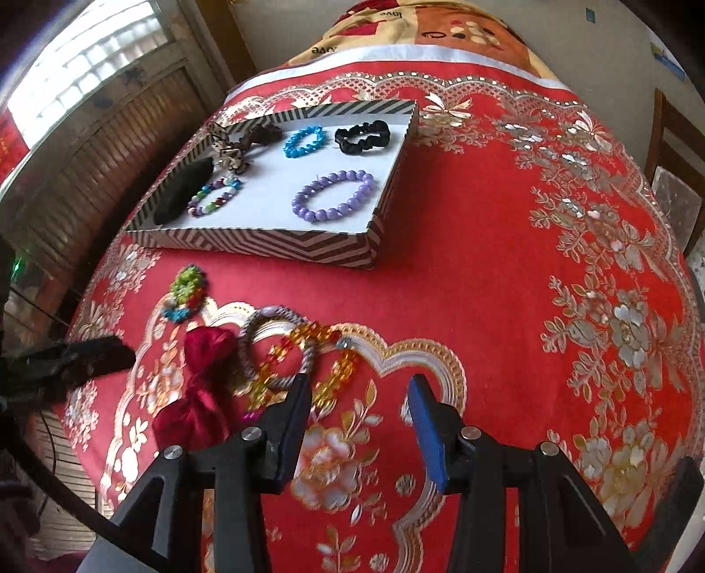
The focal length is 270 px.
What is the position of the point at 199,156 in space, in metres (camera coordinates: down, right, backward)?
(-0.245, -0.244, -0.325)

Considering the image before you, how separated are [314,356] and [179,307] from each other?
0.14m

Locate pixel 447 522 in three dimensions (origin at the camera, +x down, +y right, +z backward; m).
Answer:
(0.112, 0.049, -0.107)

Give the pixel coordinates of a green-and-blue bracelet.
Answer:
(187, 287)

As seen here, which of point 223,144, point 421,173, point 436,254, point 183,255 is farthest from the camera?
point 223,144

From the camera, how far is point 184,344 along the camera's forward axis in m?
0.17

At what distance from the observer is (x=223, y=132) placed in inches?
11.70

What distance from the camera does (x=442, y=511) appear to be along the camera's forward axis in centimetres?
11.1

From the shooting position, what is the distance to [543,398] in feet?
0.41

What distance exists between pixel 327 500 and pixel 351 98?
0.48 m

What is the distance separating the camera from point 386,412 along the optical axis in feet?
0.47

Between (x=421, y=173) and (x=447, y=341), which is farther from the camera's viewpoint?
(x=421, y=173)

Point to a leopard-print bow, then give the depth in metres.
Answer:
[231, 158], 0.268 metres

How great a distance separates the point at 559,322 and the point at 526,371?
0.04 m

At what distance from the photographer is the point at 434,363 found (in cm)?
14.9

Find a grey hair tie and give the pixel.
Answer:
[249, 334]

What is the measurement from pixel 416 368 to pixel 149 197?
391mm

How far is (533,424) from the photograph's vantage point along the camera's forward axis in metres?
0.12

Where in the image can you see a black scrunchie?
(363, 135)

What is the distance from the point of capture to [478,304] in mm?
158

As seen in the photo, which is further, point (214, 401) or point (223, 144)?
point (223, 144)

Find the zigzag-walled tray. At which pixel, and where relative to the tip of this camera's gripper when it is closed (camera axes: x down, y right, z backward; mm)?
(265, 240), offset (-88, -65, -54)

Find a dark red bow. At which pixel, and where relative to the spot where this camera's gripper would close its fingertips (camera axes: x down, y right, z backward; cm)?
[207, 384], offset (0.9, -9.4, -2.1)
